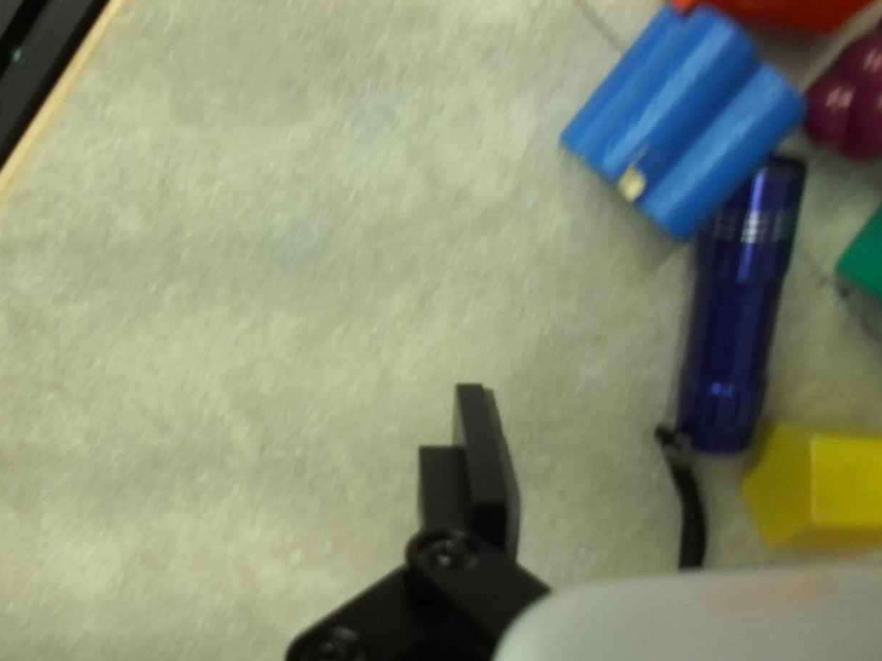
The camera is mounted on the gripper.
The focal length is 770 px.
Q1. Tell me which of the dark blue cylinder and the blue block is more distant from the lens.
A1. dark blue cylinder

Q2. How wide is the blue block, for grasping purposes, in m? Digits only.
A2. 0.041

